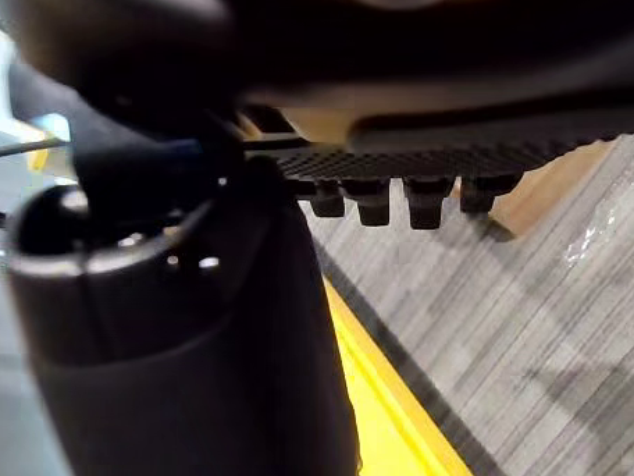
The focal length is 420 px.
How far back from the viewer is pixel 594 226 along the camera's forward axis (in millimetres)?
572

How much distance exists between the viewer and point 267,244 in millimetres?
55

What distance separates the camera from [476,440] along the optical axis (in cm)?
60.3

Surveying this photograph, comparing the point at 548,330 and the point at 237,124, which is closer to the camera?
the point at 237,124

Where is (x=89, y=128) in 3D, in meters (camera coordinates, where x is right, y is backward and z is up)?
(-0.028, -0.056, 0.013)

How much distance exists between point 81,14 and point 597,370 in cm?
64.5

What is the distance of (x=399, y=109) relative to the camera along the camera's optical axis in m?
0.054

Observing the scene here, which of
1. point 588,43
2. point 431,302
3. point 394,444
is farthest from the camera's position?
point 431,302

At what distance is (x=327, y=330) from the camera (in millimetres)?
64

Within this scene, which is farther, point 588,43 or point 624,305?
point 624,305

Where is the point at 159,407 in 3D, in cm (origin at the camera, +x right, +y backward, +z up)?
(-1.7, -4.7, -1.9)

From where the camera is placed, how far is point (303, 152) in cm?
7.1

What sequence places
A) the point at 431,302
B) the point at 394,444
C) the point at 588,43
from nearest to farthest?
1. the point at 588,43
2. the point at 394,444
3. the point at 431,302

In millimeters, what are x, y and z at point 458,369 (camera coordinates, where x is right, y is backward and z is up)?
(232, -657, -216)

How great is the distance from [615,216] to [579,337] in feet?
0.587

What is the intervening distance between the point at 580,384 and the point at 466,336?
18.1cm

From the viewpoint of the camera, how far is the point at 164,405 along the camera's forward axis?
4.7 centimetres

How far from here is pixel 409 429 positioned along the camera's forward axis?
478 mm

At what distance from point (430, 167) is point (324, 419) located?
0.168ft

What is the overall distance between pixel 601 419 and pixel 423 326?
302 mm

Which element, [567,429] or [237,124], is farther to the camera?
[567,429]

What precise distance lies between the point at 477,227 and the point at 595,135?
2.260 ft

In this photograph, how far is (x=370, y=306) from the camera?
2.696 feet
